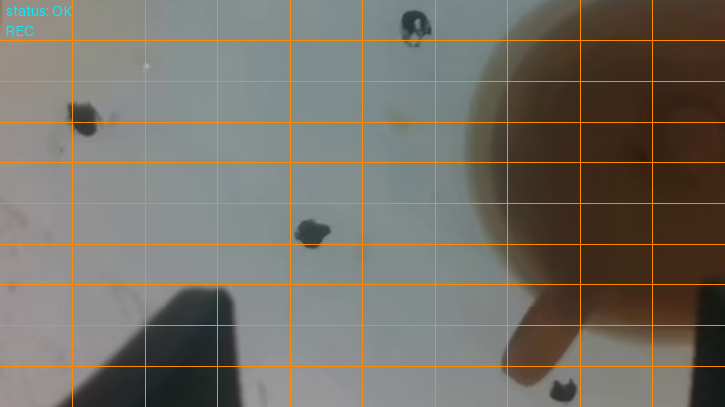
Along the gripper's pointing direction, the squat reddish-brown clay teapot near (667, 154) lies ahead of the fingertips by 10.2cm.
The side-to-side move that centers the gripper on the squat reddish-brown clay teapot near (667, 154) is 5.3cm right.
